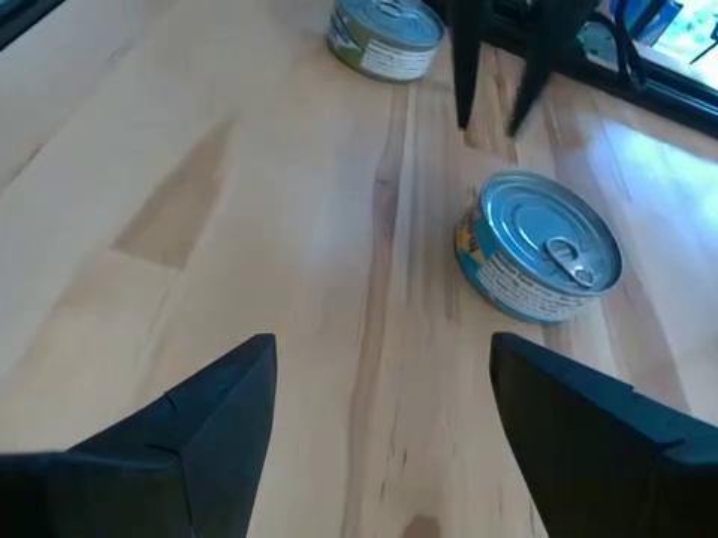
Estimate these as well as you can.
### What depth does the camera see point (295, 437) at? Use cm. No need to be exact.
Depth: 18 cm.

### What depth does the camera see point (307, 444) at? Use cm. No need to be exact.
Depth: 18 cm.

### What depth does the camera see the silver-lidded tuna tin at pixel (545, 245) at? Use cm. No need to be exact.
Depth: 25 cm.

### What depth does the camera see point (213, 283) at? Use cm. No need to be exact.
Depth: 21 cm.

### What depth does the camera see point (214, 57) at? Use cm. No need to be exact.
Depth: 31 cm.

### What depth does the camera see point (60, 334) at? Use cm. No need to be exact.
Depth: 17 cm.

